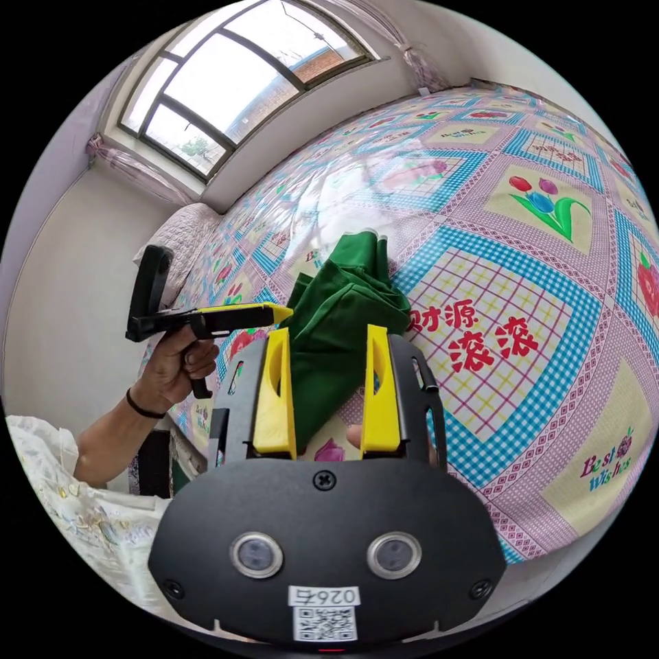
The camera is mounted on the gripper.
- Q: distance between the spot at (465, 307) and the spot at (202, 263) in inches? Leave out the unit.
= 65.2
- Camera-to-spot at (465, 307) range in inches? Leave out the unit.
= 7.4
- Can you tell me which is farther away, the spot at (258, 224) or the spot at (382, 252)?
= spot at (258, 224)
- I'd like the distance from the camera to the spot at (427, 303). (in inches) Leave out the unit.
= 8.6
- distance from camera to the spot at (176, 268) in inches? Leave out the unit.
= 56.5
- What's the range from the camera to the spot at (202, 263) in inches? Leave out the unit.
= 49.8
